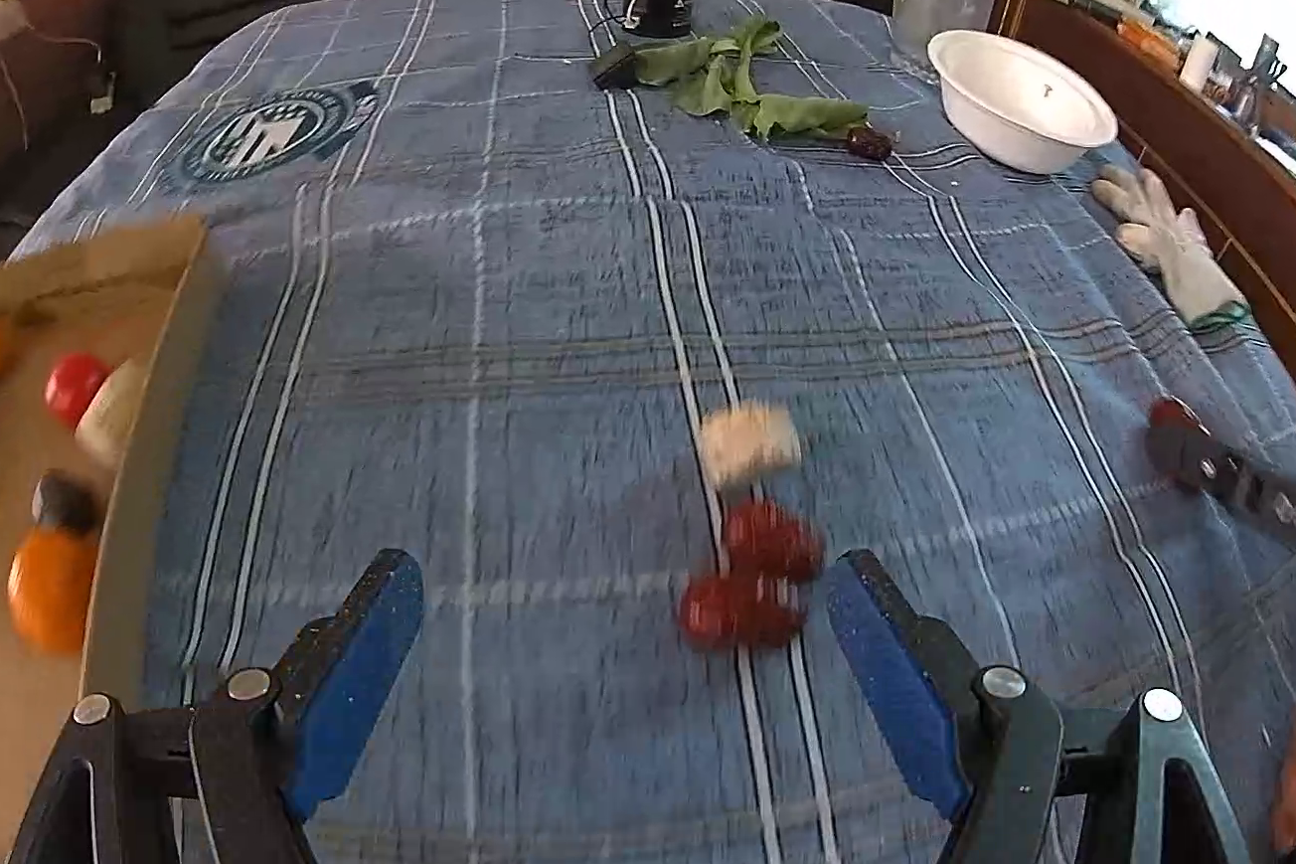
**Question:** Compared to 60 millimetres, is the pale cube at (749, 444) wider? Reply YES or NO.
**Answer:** NO

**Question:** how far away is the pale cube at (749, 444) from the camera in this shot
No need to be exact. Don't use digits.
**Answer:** one hundred sixty-five millimetres

